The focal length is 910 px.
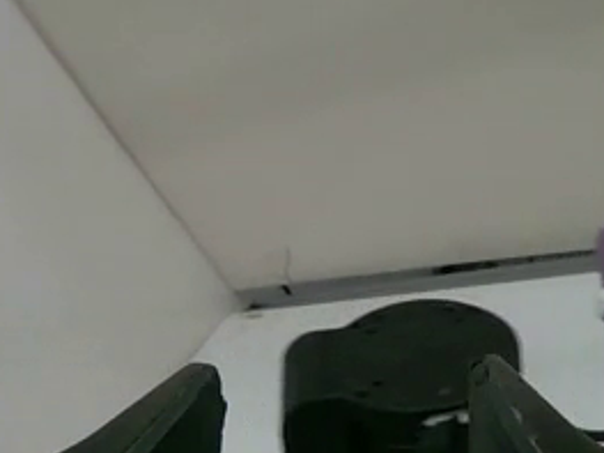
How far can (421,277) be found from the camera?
3.227ft

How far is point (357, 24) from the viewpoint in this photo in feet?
2.718

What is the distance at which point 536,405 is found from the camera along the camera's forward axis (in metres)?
0.114

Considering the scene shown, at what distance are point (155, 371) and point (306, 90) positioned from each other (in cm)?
39.3

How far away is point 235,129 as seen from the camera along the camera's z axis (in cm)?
99.3

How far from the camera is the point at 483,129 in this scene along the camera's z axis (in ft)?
2.733

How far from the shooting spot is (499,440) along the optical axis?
112mm

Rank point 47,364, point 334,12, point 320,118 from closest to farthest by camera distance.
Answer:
point 334,12, point 320,118, point 47,364

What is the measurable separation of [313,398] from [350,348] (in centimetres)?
2.0

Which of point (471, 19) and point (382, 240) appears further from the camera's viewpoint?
point (382, 240)

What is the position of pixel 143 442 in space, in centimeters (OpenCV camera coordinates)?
(-1.8, 2.5, 10.5)

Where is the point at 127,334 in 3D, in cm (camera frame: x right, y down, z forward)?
(-19.9, 12.5, 106.1)

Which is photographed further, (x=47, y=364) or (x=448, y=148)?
(x=47, y=364)

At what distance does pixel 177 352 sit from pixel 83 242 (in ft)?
0.583

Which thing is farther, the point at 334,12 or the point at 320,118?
the point at 320,118

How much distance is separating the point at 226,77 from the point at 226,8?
0.081m

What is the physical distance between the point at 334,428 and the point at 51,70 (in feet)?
2.860

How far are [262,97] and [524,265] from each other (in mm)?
316

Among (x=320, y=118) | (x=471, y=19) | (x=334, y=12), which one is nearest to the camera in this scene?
(x=471, y=19)

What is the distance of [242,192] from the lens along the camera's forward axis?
1.052m

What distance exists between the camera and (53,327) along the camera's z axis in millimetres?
996

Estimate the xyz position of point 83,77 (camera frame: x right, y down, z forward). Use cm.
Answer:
(-24.4, -16.8, 105.5)

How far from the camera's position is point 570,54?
0.739 m
